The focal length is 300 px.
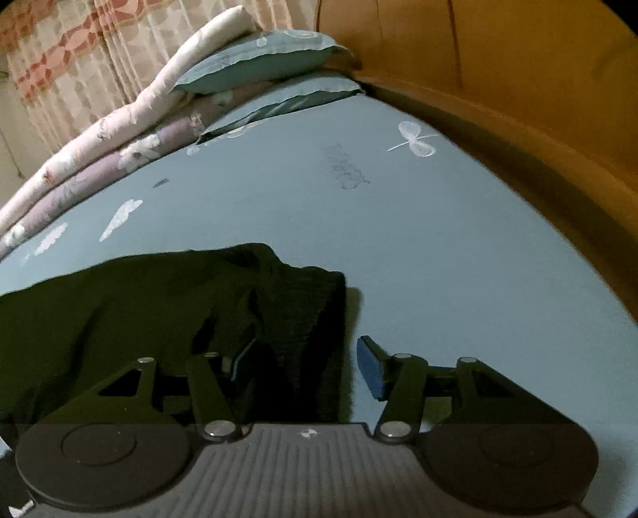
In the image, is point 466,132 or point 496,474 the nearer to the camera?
point 496,474

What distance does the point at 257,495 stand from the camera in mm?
39

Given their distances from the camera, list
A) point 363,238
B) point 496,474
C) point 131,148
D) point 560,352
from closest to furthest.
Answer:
point 496,474
point 560,352
point 363,238
point 131,148

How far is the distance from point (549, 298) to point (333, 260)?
0.181m

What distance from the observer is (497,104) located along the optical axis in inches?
9.08

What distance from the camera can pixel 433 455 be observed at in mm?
47

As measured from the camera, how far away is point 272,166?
458mm

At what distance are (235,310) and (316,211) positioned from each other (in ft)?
0.596

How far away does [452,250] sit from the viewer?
0.753 ft

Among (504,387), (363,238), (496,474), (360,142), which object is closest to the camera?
(496,474)

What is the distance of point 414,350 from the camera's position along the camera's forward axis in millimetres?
178

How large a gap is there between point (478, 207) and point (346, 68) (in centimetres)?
73.0

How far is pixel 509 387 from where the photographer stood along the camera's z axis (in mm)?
67

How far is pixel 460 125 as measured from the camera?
1.024 ft

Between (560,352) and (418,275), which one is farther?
(418,275)

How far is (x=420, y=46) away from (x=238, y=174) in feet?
1.246

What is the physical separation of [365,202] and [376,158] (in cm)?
11.4

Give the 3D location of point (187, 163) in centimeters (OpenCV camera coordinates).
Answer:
(-30.0, -27.0, 63.3)

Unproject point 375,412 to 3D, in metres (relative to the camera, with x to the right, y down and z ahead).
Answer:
(0.032, 0.070, 0.140)

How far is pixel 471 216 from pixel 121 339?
0.320 metres

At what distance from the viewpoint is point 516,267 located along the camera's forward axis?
0.195m

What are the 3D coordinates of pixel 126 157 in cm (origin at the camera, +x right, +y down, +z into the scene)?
(-63.8, -40.6, 81.6)

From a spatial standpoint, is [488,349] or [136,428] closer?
[136,428]
